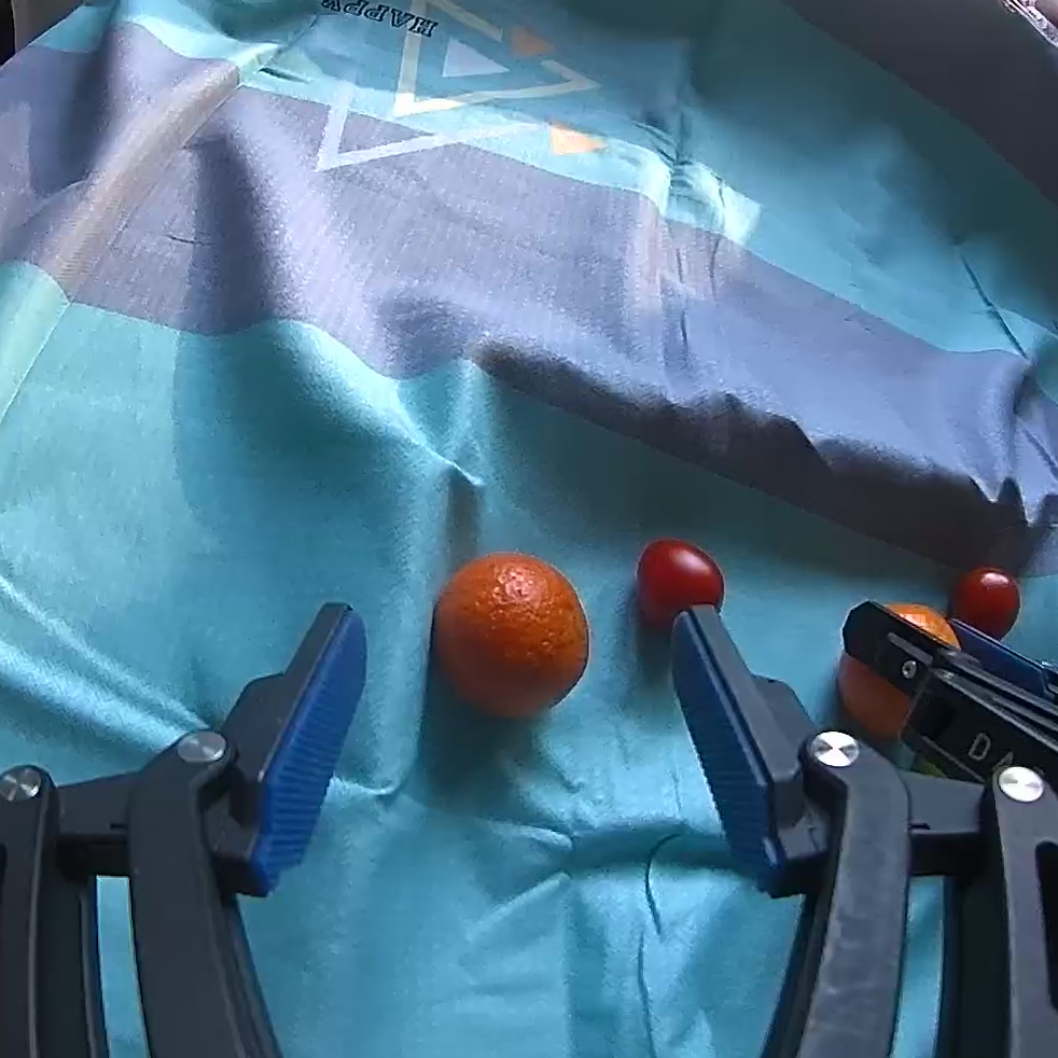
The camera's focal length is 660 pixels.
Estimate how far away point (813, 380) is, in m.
0.262
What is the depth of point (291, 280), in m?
0.203
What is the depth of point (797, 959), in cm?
4.6
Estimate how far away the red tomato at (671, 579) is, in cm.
19.6
